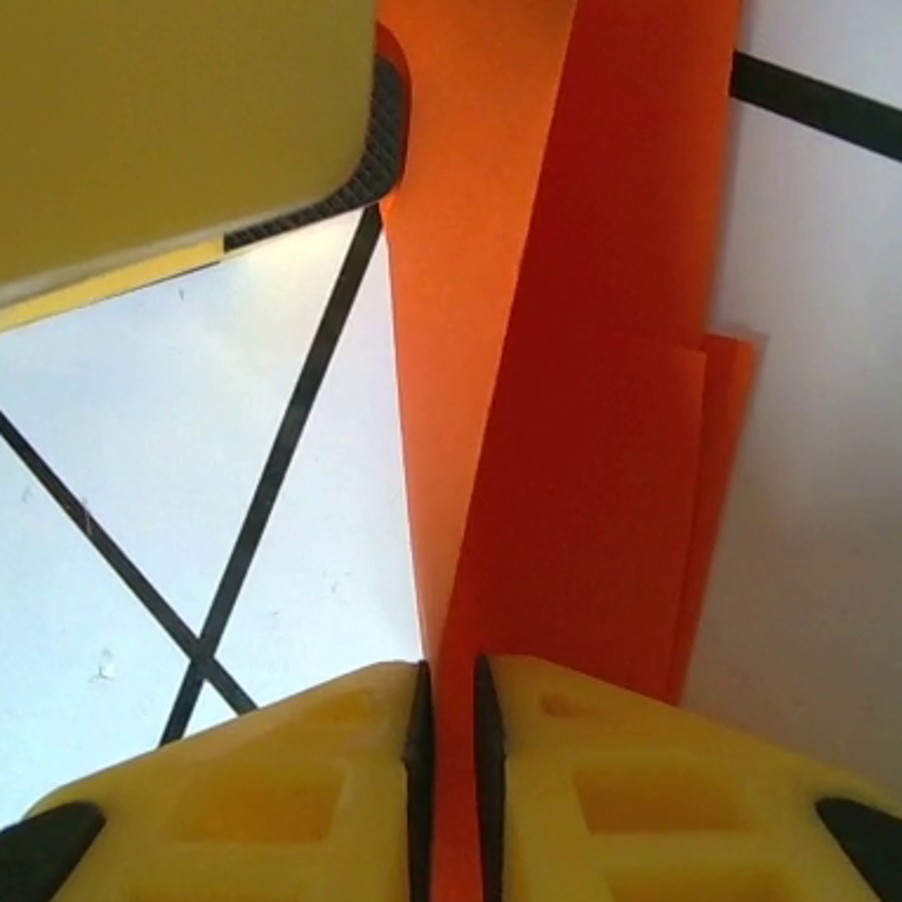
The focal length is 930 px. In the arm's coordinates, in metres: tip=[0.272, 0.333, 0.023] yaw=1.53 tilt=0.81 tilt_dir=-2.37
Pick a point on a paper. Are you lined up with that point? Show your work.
Paper: at (578, 448)
Spot straight below the gripper: (486, 693)
Error right in the image: about 0.010 m
Error up in the image: about 0.025 m
Image right, in the arm's axes = (cos(yaw), sin(yaw)) = (cos(1.53), sin(1.53)) = (0.041, 0.999)
Image up, in the arm's axes = (-sin(yaw), cos(yaw)) = (-0.999, 0.041)
Move = error right * image right + error up * image up = 0.010 * (0.041, 0.999) + 0.025 * (-0.999, 0.041) = (-0.025, 0.011) m
Goal = tip + move = (0.272, 0.333) + (-0.025, 0.011) = (0.247, 0.344) m
Distance to move = sqrt((-0.025)^2 + 0.011^2) = 0.027 m
Lined up (within 0.02 m)? 0.027 >= 0.02, so no
